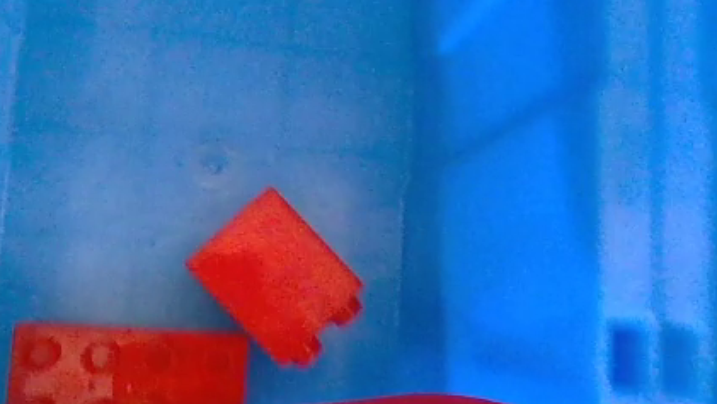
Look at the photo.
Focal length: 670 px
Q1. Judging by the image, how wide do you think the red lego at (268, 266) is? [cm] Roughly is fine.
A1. 4cm.

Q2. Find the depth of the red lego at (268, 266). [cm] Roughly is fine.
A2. 18cm.

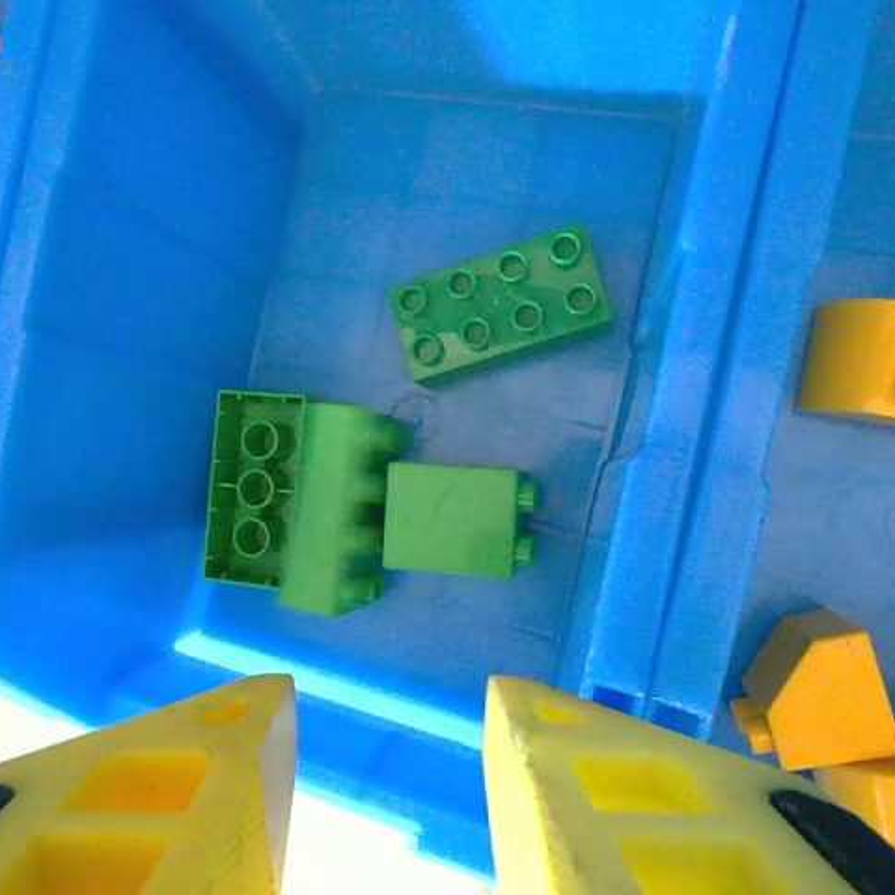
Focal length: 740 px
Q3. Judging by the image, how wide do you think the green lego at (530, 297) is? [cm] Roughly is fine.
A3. 3cm.

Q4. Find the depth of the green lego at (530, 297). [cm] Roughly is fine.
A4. 22cm.

